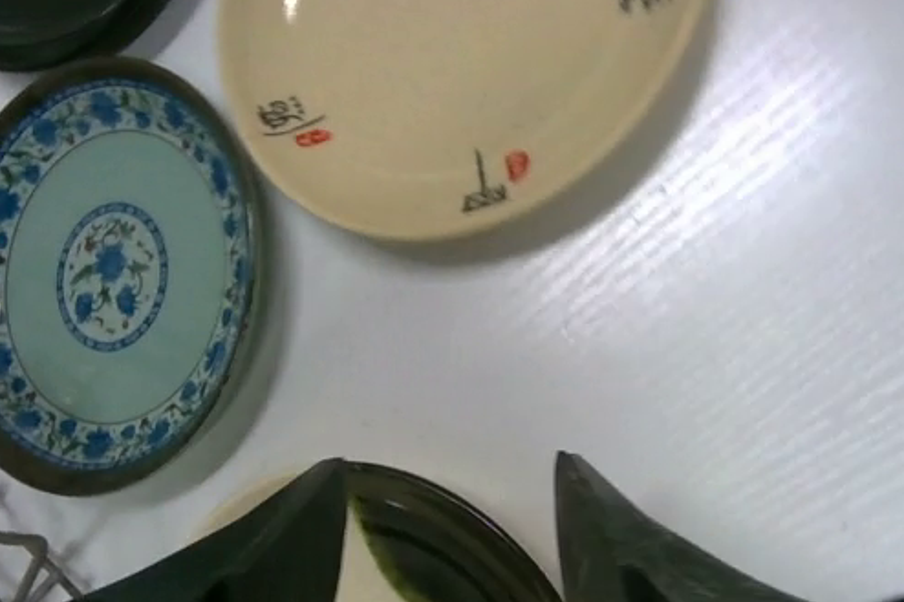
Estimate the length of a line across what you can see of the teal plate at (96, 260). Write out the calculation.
True span ≈ 15.9 cm
Opposite edges: (52, 491), (138, 60)
Span in pixels = √((138 - 52)² + (491 - 60)²) = 439 px
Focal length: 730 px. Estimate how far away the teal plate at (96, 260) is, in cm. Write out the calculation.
Distance from the camera = focal length × true span / span in pixels = 730 × 15.9 / 439 = 26.4 cm
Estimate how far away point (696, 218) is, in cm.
19.7
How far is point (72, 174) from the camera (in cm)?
27.6
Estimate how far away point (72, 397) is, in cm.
27.0
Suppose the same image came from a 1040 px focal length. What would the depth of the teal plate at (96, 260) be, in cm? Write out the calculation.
Distance from the camera = focal length × true span / span in pixels = 1040 × 15.9 / 439 = 37.7 cm
